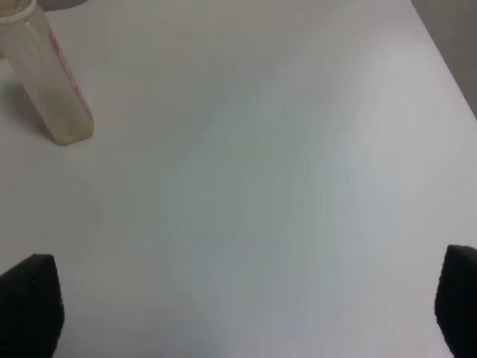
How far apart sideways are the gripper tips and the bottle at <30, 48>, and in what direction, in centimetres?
16.3 to the left
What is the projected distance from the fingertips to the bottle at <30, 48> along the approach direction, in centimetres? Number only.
26.5
